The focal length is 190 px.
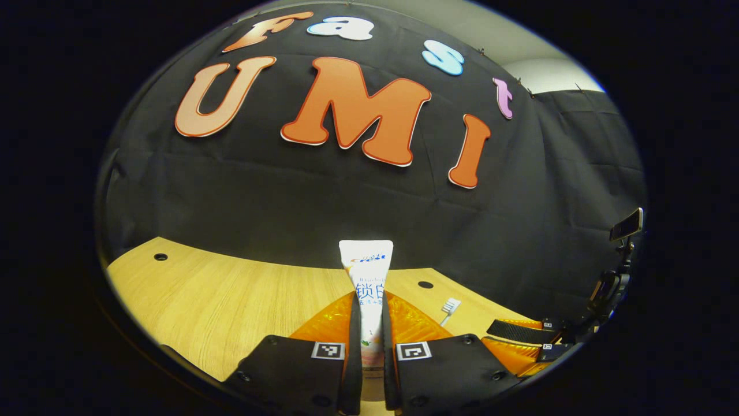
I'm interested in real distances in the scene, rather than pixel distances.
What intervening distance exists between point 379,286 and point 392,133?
487mm

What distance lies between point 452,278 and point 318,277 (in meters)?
0.660

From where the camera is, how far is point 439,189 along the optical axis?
616 millimetres

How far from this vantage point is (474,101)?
546mm

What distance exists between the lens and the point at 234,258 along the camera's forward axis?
47.1cm

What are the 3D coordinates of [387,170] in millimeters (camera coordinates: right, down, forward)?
(52, -139, 531)

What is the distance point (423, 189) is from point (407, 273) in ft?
1.224

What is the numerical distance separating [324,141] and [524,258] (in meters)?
1.071

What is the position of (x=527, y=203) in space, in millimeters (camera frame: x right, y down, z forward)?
(739, -49, 629)

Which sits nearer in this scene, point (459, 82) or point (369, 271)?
point (369, 271)

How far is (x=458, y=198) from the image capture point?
663mm

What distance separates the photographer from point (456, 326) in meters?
0.368

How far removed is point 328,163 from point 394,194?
22.5 centimetres

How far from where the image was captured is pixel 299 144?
0.423m

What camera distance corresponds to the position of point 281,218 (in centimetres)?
47.7

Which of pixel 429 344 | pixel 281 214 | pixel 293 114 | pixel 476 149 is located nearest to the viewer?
pixel 429 344

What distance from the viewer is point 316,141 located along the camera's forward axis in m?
0.430

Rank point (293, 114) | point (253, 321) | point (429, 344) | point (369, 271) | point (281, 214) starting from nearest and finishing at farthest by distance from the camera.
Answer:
point (429, 344) → point (369, 271) → point (253, 321) → point (293, 114) → point (281, 214)

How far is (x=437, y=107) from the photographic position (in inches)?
19.92

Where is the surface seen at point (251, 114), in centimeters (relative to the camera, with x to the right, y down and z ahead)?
(-31.0, -29.1, 34.3)

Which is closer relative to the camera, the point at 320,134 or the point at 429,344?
the point at 429,344

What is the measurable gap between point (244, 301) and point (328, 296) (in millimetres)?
229

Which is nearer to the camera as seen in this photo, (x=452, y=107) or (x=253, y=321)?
(x=253, y=321)
